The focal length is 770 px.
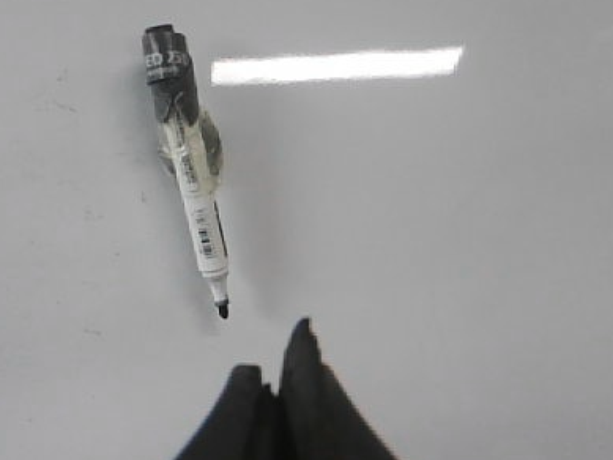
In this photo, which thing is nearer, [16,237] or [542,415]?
[16,237]

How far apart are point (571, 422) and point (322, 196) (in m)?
0.188

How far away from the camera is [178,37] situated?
0.335 meters

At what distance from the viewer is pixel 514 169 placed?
40.0 cm

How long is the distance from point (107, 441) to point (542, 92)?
28.1 centimetres

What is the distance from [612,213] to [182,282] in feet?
0.744

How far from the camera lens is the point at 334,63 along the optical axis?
376mm

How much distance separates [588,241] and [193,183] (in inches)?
8.33

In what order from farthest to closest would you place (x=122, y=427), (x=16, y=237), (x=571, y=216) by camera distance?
(x=571, y=216) > (x=122, y=427) > (x=16, y=237)

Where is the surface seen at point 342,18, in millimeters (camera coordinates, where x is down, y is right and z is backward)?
(-102, 17, -374)

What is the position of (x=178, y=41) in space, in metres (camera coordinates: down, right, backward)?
(-0.081, -0.055, -0.334)

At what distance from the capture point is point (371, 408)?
406mm

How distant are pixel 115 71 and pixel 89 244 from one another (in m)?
0.083

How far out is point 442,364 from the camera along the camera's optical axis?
0.409 meters

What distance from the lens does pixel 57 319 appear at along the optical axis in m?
0.370

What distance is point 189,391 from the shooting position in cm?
38.7

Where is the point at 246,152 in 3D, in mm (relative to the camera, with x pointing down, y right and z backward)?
(-38, -29, -374)

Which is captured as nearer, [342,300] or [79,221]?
[79,221]

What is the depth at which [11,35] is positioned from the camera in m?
0.347

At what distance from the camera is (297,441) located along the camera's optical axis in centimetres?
10.1

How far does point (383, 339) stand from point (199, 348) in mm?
95

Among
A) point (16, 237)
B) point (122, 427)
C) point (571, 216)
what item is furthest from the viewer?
point (571, 216)
